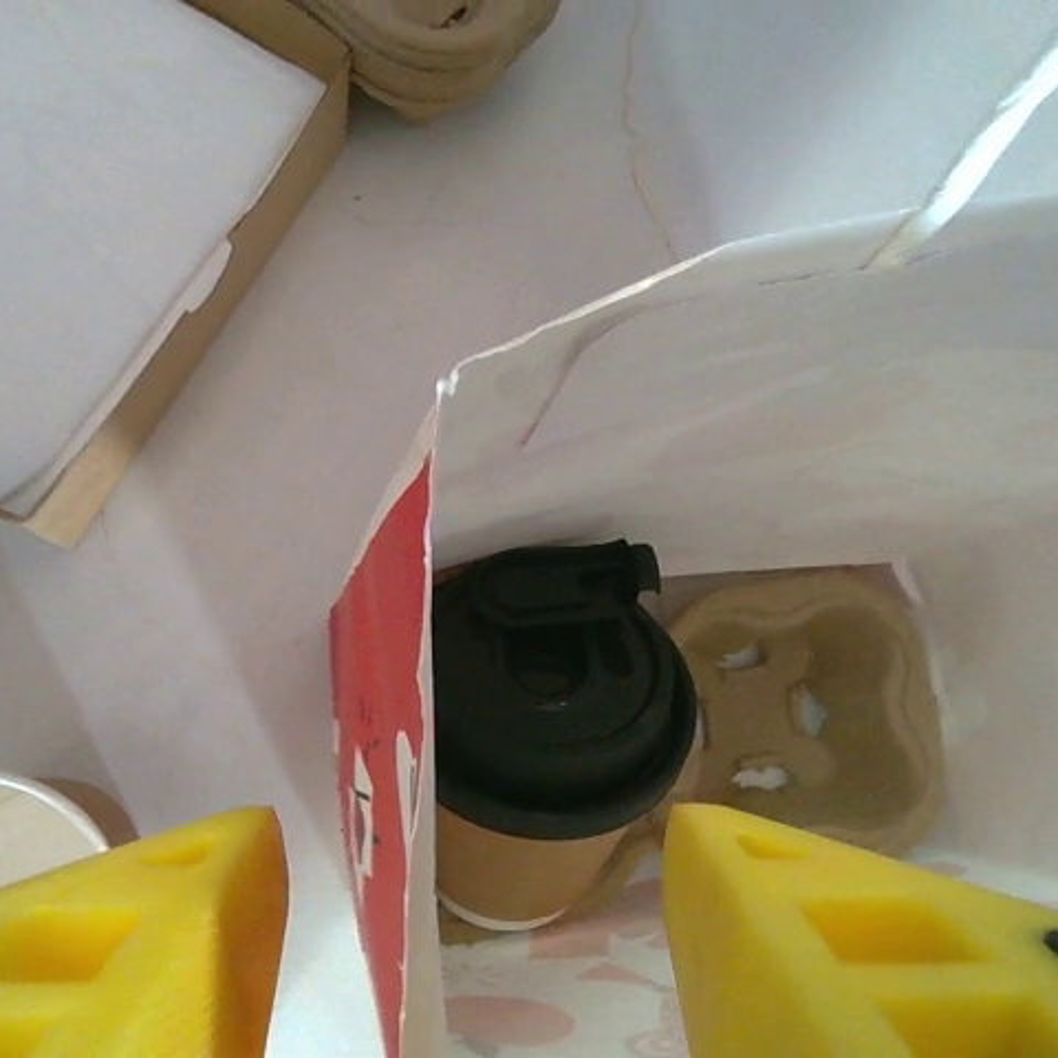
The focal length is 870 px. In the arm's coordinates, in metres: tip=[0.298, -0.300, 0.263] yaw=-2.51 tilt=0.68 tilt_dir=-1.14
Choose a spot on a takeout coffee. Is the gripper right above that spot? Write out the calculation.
Takeout coffee: pixel (560, 717)
Going straight down, the gripper lands at: (372, 756)
Offset right in the picture ≈ 0.042 m
Offset up in the picture ≈ 0.014 m
Picture right, in the arm's axes = (cos(yaw), sin(yaw)) = (cos(-2.51), sin(-2.51)) = (-0.807, -0.590)
Picture up, in the arm's axes = (-sin(yaw), cos(yaw)) = (0.590, -0.807)
Move = offset right * picture right + offset up * picture up = 0.042 * (-0.807, -0.590) + 0.014 * (0.590, -0.807) = (-0.026, -0.036) m
Target = tip + move = (0.298, -0.300) + (-0.026, -0.036) = (0.272, -0.336) m
Distance to move = sqrt((-0.026)^2 + (-0.036)^2) = 0.044 m
Lined up (within 0.02 m)? 0.044 >= 0.02, so no
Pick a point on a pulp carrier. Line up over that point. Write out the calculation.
Pulp carrier: pixel (816, 688)
Going straight down, the gripper lands at: (372, 756)
Offset right in the picture ≈ 0.180 m
Offset up in the picture ≈ 0.024 m
Picture right, in the arm's axes = (cos(yaw), sin(yaw)) = (cos(-2.51), sin(-2.51)) = (-0.807, -0.590)
Picture up, in the arm's axes = (-sin(yaw), cos(yaw)) = (0.590, -0.807)
Move = offset right * picture right + offset up * picture up = 0.180 * (-0.807, -0.590) + 0.024 * (0.590, -0.807) = (-0.131, -0.126) m
Target = tip + move = (0.298, -0.300) + (-0.131, -0.126) = (0.167, -0.426) m
Distance to move = sqrt((-0.131)^2 + (-0.126)^2) = 0.182 m
Lined up to begin with (within 0.02 m)? 0.182 >= 0.02, so no
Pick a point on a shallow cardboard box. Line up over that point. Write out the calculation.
Shallow cardboard box: pixel (18, 221)
Going straight down, the gripper lands at: (372, 756)
Offset right in the picture ≈ -0.134 m
Offset up in the picture ≈ 0.192 m
Picture right, in the arm's axes = (cos(yaw), sin(yaw)) = (cos(-2.51), sin(-2.51)) = (-0.807, -0.590)
Picture up, in the arm's axes = (-sin(yaw), cos(yaw)) = (0.590, -0.807)
Move = offset right * picture right + offset up * picture up = -0.134 * (-0.807, -0.590) + 0.192 * (0.590, -0.807) = (0.221, -0.076) m
Target = tip + move = (0.298, -0.300) + (0.221, -0.076) = (0.519, -0.376) m
Distance to move = sqrt(0.221^2 + (-0.076)^2) = 0.234 m
Lined up to begin with (within 0.02 m)? 0.234 >= 0.02, so no
